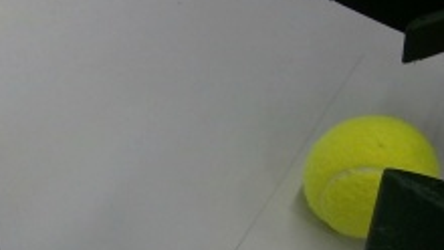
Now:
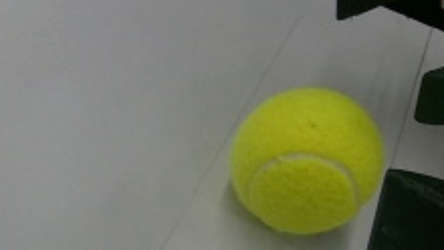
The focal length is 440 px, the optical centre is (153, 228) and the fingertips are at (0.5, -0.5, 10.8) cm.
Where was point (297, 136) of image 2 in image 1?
[367, 153]
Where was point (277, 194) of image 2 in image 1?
[347, 200]
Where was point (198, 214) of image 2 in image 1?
[272, 216]
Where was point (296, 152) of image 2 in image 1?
[365, 166]
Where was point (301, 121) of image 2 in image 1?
[371, 141]
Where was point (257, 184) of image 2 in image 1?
[329, 191]
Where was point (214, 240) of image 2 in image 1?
[284, 241]
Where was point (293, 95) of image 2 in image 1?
[364, 120]
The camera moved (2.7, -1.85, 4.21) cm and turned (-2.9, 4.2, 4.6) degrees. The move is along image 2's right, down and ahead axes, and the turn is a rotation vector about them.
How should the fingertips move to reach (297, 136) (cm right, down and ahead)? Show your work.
Match in image 1: (367, 153)
Lens distortion: small
Corrected for the turn = (367, 153) rotated by (2.9, -4.2, -4.6) degrees = (323, 117)
Parallax in x = 323 - 297 = 26 px
Pixels from centre = 323 - 153 = 170 px
Depth = (focal length * move right - pixels from centre * move ahead) / parallax = (440 * 2.7 - 170 * 4.21) / 26 = (1188 - 715.7) / 26 = 472.3 / 26 = 18.2 cm
Right of the camera = (x - centre x) * depth / focal length = (297 - 153) * 18.2 / 440 = 6.0 cm
Down from the camera = (y - centre y) * depth / focal length = (136 - 228) * 18.2 / 440 = -3.8 cm
Offset = (right, down, depth) - fingertips = (6.0, -3.8, 18.2) - (0.5, -0.5, 10.8) = (5.5, -3.3, 7.4) cm
Would closing now pinch that exact spot? no
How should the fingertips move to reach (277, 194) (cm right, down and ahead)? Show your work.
Match in image 1: (347, 200)
Lens distortion: small
Corrected for the turn = (347, 200) rotated by (2.9, -4.2, -4.6) degrees = (307, 165)
Parallax in x = 307 - 277 = 30 px
Pixels from centre = 307 - 153 = 154 px
Depth = (focal length * move right - pixels from centre * move ahead) / parallax = (440 * 2.7 - 154 * 4.21) / 30 = (1188 - 648.34) / 30 = 539.66 / 30 = 18.0 cm
Right of the camera = (x - centre x) * depth / focal length = (277 - 153) * 18.0 / 440 = 5.1 cm
Down from the camera = (y - centre y) * depth / focal length = (194 - 228) * 18.0 / 440 = -1.4 cm
Offset = (right, down, depth) - fingertips = (5.1, -1.4, 18.0) - (0.5, -0.5, 10.8) = (4.6, -0.9, 7.2) cm
Would closing now pinch that exact spot? no
